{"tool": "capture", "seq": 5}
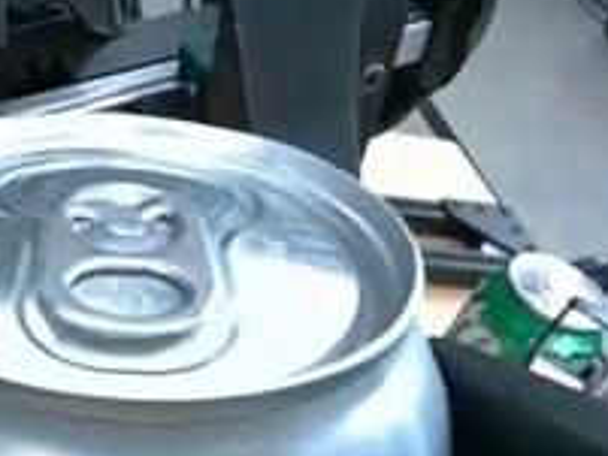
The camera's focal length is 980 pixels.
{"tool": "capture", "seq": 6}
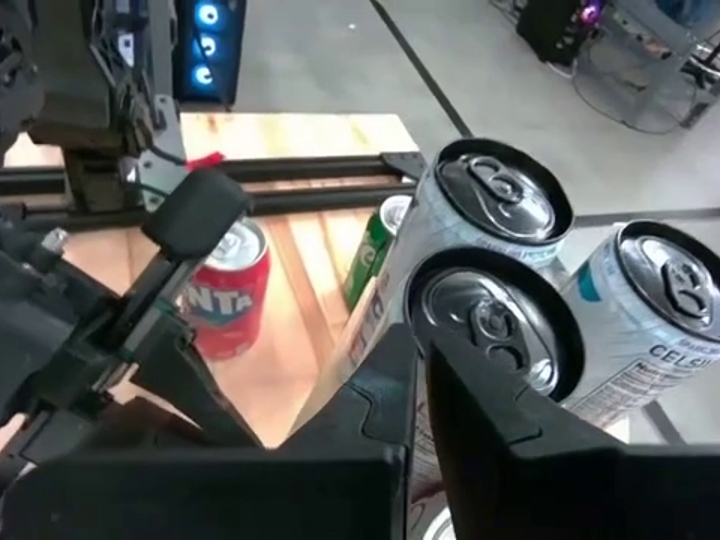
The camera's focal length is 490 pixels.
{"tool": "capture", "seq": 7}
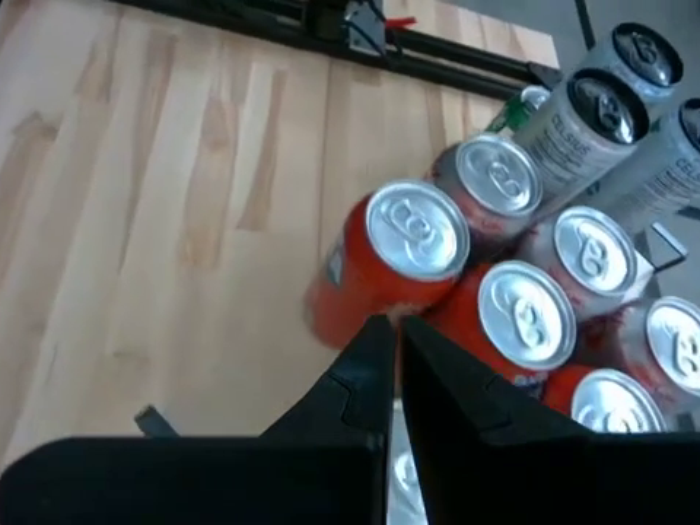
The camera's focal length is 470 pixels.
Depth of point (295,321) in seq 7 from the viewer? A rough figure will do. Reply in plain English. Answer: Point (295,321) in seq 7 sits about 474 mm away.
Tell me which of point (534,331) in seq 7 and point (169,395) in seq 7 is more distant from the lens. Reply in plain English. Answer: I think point (169,395) in seq 7.
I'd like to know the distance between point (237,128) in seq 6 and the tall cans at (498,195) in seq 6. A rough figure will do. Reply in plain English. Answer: Looks like 527 mm.
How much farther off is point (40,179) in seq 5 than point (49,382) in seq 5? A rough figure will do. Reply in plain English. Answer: Point (40,179) in seq 5 is 22 mm farther back.
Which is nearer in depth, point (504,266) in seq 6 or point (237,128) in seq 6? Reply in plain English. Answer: Point (504,266) in seq 6 is closer.
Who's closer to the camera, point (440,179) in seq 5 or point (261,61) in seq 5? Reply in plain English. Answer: The closer one is point (261,61) in seq 5.
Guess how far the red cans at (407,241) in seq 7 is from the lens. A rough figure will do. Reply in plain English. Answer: Around 227 mm.
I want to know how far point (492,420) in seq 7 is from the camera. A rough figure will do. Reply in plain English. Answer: About 61 mm from the camera.
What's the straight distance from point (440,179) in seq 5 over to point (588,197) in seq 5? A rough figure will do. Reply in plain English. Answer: The distance is about 1937 mm.
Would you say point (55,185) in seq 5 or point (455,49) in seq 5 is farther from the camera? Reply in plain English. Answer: Point (455,49) in seq 5 is the farther one.
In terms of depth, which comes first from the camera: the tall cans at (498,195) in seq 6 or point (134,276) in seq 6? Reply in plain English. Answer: The tall cans at (498,195) in seq 6.
